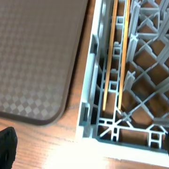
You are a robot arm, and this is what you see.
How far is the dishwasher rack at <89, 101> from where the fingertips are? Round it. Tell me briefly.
From the fingertips, the distance to the dishwasher rack at <89, 101> comes to 11cm.
